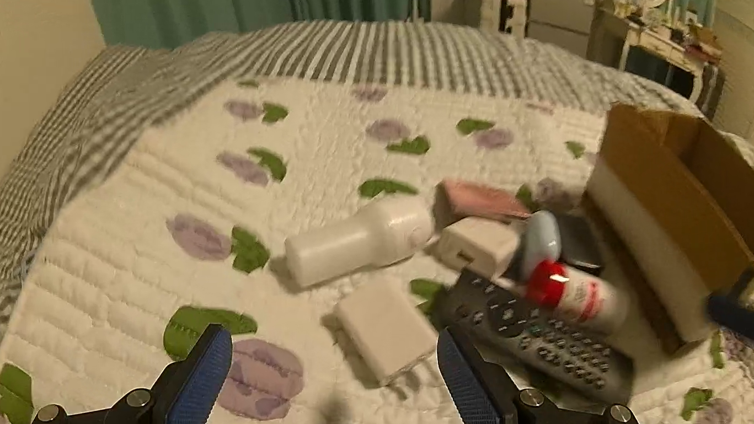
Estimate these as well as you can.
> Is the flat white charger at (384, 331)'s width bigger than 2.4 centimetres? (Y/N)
Y
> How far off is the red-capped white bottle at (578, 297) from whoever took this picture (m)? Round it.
0.17 metres
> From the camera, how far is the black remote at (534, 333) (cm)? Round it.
17 centimetres
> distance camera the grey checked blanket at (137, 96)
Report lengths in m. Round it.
0.32 metres
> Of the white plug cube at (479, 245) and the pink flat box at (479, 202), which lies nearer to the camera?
the white plug cube
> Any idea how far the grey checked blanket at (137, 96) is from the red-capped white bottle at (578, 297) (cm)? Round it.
46 centimetres
